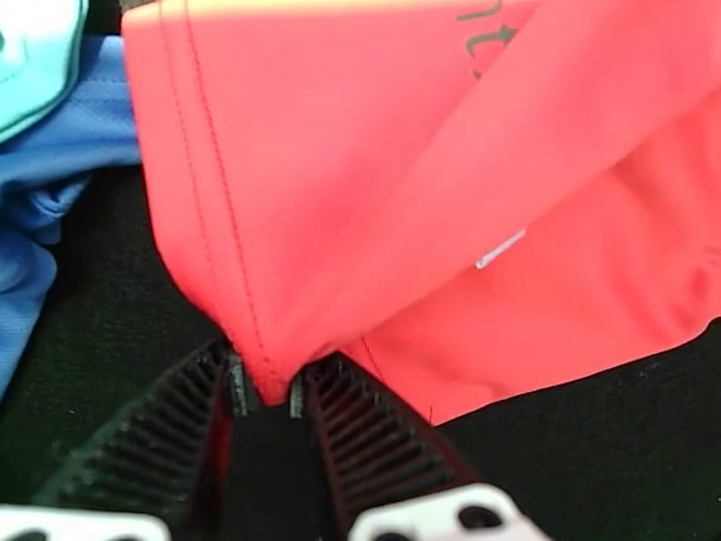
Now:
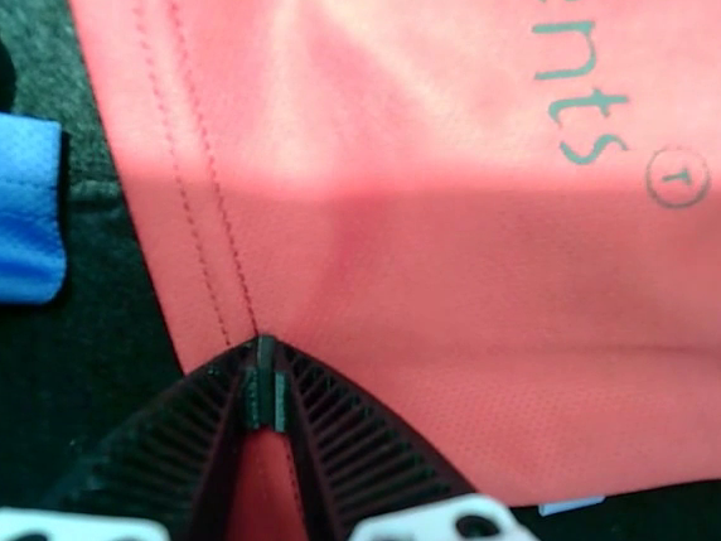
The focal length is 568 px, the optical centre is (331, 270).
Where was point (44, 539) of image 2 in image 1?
on the gripper
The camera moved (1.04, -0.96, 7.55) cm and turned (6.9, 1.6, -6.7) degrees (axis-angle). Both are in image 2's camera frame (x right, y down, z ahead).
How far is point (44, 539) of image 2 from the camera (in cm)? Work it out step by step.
In image 1: it moves with the camera, so can't triangulate
Depth ≈ 7.3 cm
